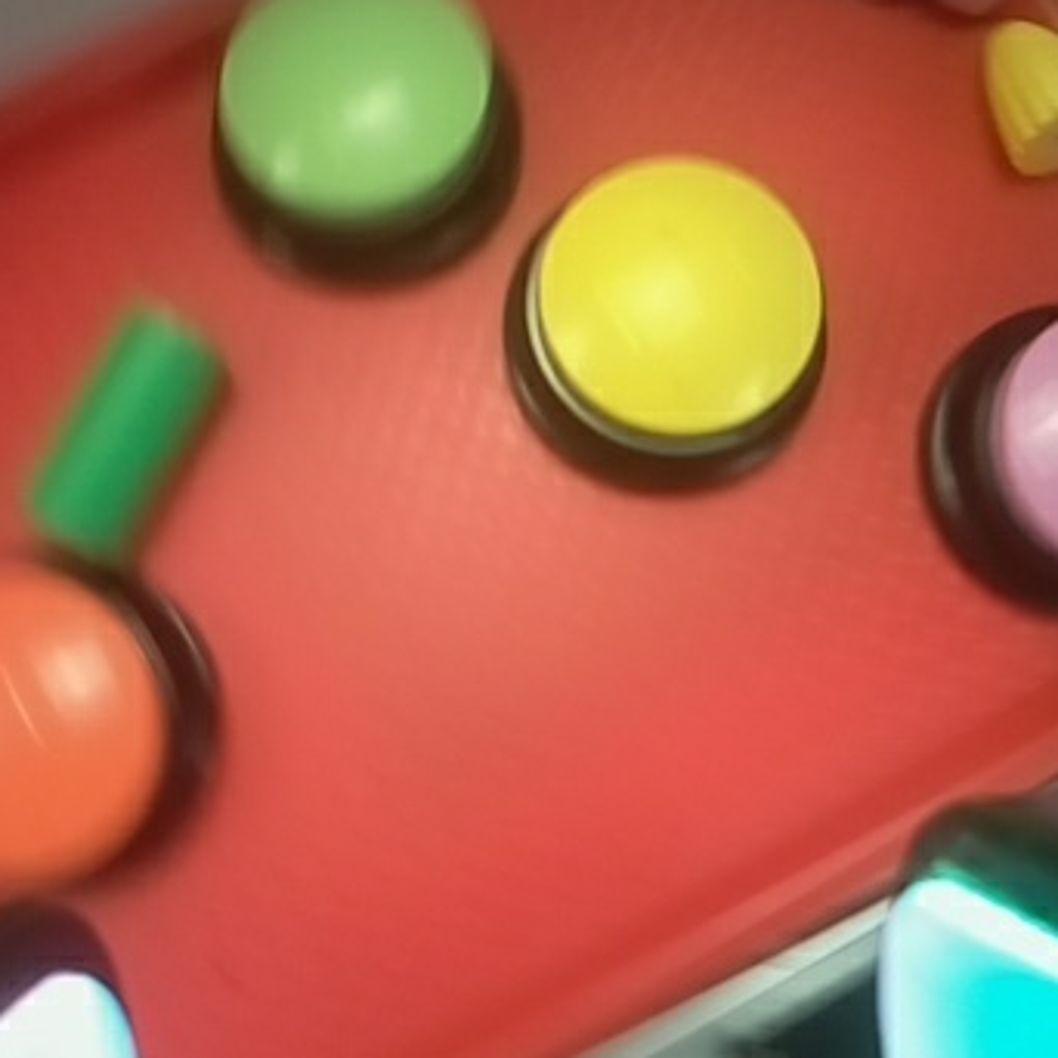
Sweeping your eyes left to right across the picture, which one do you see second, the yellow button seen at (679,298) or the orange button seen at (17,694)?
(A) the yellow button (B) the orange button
A
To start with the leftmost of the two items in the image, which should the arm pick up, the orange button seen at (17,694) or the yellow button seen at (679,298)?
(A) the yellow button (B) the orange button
B
